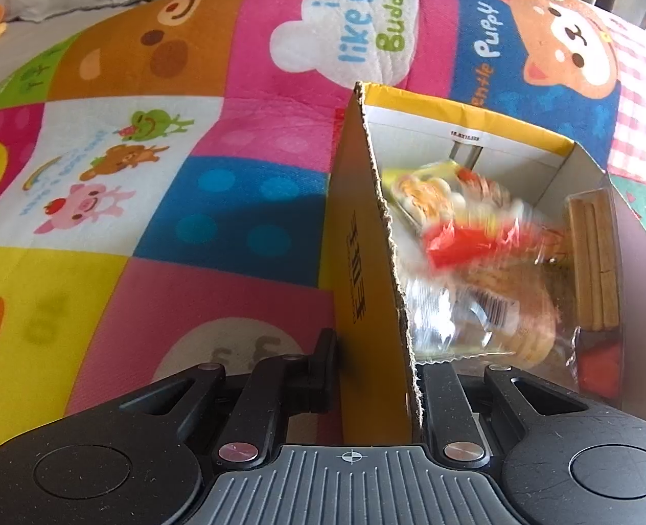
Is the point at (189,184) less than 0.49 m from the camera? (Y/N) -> Y.
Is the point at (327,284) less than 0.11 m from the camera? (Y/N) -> N.
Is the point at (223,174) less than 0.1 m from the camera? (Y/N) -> N.
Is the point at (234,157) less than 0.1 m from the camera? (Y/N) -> N.
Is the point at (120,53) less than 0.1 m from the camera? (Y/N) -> N.
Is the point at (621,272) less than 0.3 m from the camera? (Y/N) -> Y.
